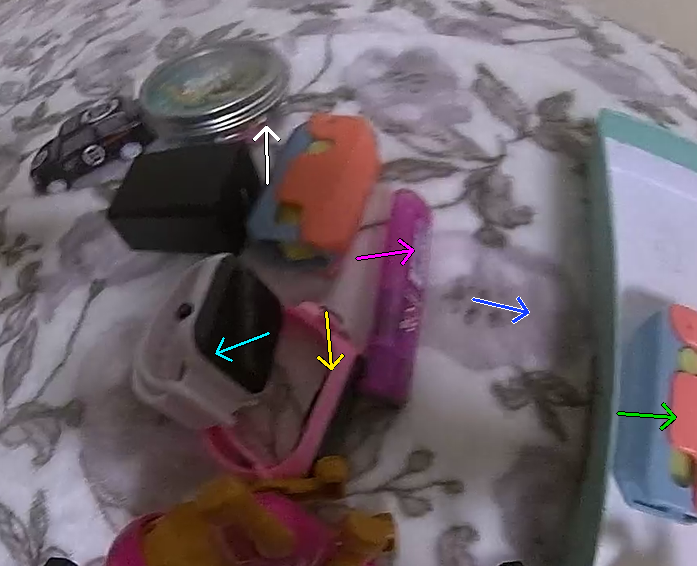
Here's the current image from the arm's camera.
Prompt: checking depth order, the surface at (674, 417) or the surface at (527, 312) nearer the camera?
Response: the surface at (674, 417)

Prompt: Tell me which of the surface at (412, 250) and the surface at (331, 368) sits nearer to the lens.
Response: the surface at (331, 368)

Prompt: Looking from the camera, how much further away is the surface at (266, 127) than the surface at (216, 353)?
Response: 106 mm

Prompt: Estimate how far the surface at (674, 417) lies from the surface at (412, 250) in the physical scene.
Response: 103 mm

